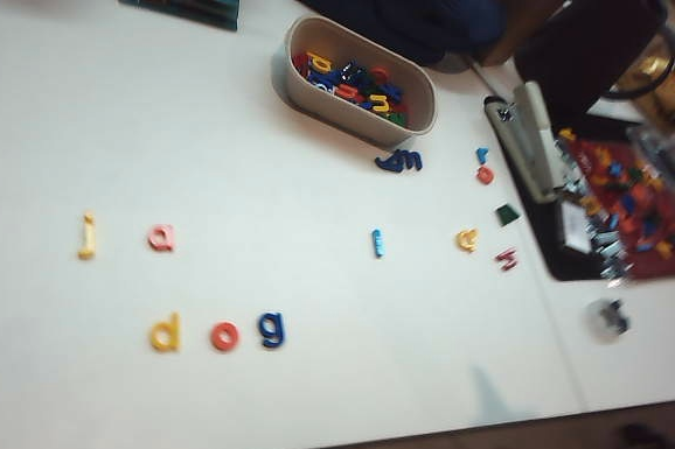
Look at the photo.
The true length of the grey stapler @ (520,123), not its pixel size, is 143 millimetres.
